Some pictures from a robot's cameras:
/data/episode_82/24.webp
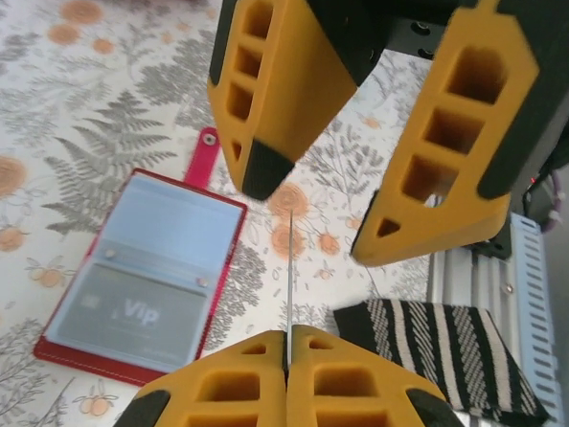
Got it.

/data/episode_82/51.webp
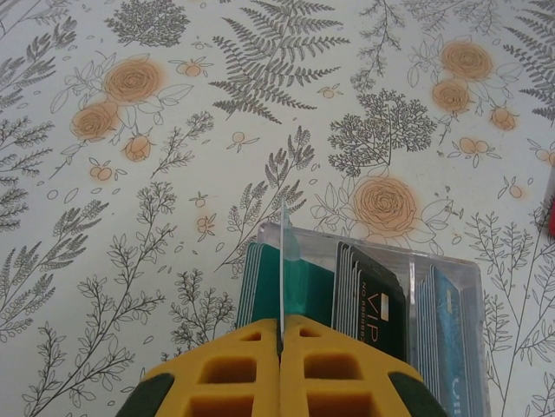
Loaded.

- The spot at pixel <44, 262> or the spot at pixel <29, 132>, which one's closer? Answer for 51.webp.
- The spot at pixel <44, 262>
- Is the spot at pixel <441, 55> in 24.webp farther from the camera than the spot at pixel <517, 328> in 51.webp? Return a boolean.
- False
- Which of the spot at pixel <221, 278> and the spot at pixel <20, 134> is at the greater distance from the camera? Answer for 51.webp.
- The spot at pixel <20, 134>
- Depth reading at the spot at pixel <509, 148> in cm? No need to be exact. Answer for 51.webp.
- 23 cm
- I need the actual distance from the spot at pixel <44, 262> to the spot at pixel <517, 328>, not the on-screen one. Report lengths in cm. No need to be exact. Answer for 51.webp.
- 27 cm
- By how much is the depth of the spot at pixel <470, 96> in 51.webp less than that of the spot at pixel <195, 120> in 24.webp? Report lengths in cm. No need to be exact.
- 12 cm
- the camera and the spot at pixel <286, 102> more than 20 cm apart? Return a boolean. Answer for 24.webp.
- False
